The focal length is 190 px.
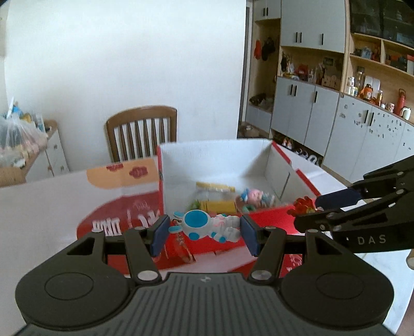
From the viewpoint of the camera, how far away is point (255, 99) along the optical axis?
2970 millimetres

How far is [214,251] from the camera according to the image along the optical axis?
0.33 meters

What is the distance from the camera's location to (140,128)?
117.0cm

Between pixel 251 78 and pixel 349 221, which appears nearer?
pixel 349 221

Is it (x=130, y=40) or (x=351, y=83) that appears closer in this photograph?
(x=130, y=40)

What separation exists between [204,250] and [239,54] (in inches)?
52.39

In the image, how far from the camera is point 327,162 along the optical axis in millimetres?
1957

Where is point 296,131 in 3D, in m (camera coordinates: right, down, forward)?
(1.204, -0.533, 2.294)

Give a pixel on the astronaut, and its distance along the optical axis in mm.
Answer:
[207, 226], 143 mm

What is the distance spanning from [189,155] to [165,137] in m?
0.89

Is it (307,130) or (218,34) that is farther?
(307,130)

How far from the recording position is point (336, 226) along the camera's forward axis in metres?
0.11

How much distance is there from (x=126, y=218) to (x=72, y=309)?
361mm

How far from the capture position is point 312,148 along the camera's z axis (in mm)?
2128

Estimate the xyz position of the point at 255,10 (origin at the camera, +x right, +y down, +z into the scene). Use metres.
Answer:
(0.786, -2.527, 2.149)

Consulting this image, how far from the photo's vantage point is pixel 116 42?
82.8 centimetres

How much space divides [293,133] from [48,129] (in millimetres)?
2595

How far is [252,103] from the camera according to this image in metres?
3.02
